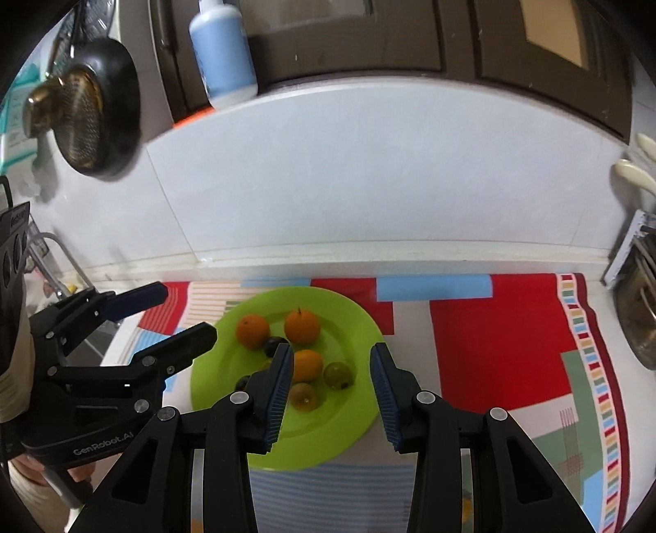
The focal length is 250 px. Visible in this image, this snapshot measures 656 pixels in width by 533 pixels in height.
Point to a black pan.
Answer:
[94, 111]

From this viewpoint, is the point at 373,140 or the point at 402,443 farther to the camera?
the point at 373,140

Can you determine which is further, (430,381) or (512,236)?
(512,236)

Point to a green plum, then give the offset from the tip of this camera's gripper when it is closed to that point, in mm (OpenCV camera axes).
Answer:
[339,374], offset (6, 50, 97)

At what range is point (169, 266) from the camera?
0.366 meters

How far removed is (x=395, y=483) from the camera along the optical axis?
6.40 inches

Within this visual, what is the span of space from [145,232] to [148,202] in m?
0.067

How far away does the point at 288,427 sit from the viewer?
0.210 metres

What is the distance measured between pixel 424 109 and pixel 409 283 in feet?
0.672

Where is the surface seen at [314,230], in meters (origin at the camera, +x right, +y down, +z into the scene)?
(-0.021, -0.063, 0.303)

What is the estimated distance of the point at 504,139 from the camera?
0.185 metres

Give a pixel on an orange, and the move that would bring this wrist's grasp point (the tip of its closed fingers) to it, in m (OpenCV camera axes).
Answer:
(301, 325), offset (-0.032, 0.009, 0.130)

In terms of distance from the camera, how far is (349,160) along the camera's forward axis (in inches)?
9.25

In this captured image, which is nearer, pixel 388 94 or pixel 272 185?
pixel 388 94

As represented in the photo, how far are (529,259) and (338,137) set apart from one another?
0.959 ft

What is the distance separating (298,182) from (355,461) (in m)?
0.284

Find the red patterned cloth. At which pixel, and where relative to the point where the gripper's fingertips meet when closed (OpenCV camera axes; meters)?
[492, 349], offset (0.180, 0.040, 0.107)

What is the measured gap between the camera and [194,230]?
0.318 m

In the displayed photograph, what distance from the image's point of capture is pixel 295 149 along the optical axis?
23.0cm

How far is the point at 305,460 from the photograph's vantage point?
17.5cm

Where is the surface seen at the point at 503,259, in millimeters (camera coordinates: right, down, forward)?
(226, -30, 277)

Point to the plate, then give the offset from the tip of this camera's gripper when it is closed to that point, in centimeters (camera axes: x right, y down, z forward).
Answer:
(352, 319), offset (2.2, 0.6, 14.9)
